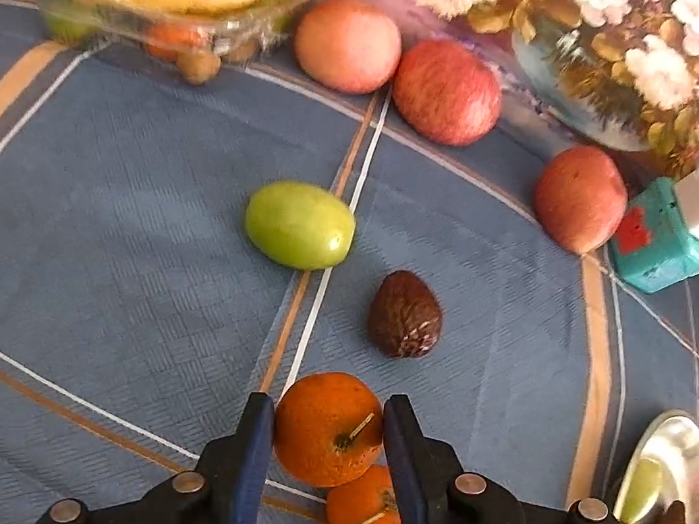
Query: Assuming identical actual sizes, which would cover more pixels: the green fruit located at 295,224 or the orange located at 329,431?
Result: the orange
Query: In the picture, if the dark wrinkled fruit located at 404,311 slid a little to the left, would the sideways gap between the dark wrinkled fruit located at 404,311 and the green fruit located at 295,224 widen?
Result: no
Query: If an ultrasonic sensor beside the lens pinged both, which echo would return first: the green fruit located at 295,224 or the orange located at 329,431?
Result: the orange
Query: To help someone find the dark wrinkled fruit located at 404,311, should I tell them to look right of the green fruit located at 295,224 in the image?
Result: yes
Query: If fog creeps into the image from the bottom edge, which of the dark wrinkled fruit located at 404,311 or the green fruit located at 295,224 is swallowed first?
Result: the dark wrinkled fruit
